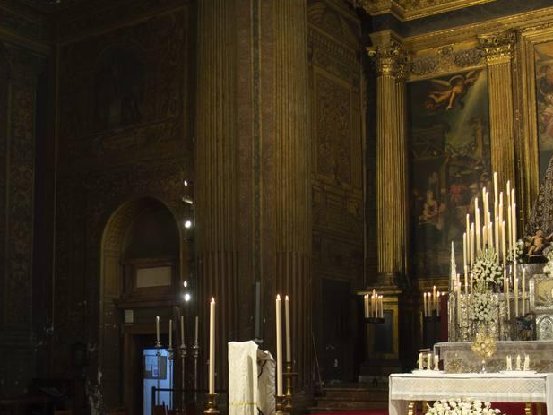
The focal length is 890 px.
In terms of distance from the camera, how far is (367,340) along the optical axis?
1760cm

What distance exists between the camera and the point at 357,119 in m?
18.9

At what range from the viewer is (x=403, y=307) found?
1757 centimetres

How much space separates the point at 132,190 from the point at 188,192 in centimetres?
146

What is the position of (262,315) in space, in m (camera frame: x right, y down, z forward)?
(-0.24, 1.81, 14.84)

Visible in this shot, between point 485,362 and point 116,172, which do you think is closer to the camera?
point 485,362

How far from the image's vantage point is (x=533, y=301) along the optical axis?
45.6 ft

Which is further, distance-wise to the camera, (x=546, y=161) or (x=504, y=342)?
(x=546, y=161)

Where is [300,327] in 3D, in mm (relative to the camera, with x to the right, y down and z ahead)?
(415, 2096, 15527)

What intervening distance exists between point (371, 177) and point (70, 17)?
7511 millimetres

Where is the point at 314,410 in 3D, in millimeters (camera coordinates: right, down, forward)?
(643, 3495, 15231)

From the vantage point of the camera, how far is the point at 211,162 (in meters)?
15.9

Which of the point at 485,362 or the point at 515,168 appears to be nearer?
the point at 485,362

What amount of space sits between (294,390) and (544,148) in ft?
22.0

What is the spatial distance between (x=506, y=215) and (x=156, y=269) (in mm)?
6964

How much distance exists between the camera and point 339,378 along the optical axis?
55.8 ft

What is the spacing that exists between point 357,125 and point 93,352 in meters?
7.23

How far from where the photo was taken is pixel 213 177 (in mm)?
15836

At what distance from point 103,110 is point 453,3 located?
751 cm

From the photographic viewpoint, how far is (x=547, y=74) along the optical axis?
17.5 metres

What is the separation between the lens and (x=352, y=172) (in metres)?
18.6
